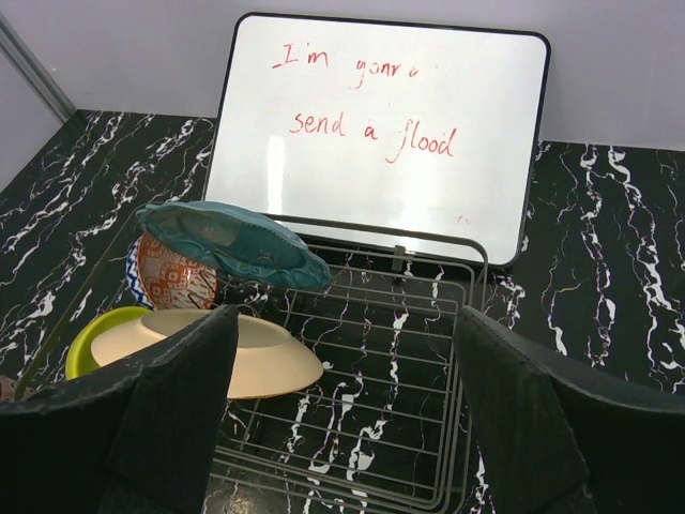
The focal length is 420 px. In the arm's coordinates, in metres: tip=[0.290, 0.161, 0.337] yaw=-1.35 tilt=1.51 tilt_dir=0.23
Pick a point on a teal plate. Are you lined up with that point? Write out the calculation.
Teal plate: at (233, 240)
Spot straight below the gripper: (392, 476)
Offset right in the image ≈ -0.153 m
Offset up in the image ≈ 0.223 m
Image right, in the arm's axes = (cos(yaw), sin(yaw)) = (cos(-1.35), sin(-1.35)) = (0.219, -0.976)
Image up, in the arm's axes = (-sin(yaw), cos(yaw)) = (0.976, 0.219)
Move = offset right × image right + offset up × image up = -0.153 × (0.219, -0.976) + 0.223 × (0.976, 0.219) = (0.184, 0.198) m
Goal = tip + move = (0.290, 0.161) + (0.184, 0.198) = (0.474, 0.359) m
Length of the move = √(0.184² + 0.198²) = 0.270 m
Lined up (within 0.02 m)? 0.270 ≥ 0.02, so no
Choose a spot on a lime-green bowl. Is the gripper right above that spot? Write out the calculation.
Lime-green bowl: at (81, 363)
Spot straight below the gripper: (392, 476)
Offset right in the image ≈ -0.268 m
Offset up in the image ≈ 0.079 m
Image right, in the arm's axes = (cos(yaw), sin(yaw)) = (cos(-1.35), sin(-1.35)) = (0.219, -0.976)
Image up, in the arm's axes = (-sin(yaw), cos(yaw)) = (0.976, 0.219)
Move = offset right × image right + offset up × image up = -0.268 × (0.219, -0.976) + 0.079 × (0.976, 0.219) = (0.018, 0.279) m
Goal = tip + move = (0.290, 0.161) + (0.018, 0.279) = (0.308, 0.440) m
Length of the move = √(0.018² + 0.279²) = 0.280 m
Lined up (within 0.02 m)? 0.280 ≥ 0.02, so no
